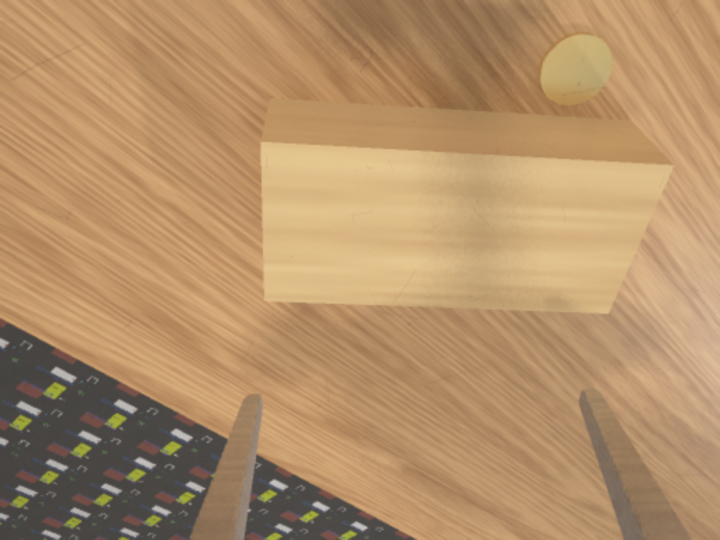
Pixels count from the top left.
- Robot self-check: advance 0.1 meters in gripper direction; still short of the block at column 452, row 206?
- no
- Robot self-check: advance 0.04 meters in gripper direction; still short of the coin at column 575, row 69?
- yes
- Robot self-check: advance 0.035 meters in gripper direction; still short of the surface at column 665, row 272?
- yes
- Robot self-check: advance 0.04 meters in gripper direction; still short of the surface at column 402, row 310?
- yes
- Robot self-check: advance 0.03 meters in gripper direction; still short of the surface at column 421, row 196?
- yes
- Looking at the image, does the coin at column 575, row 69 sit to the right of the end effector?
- yes
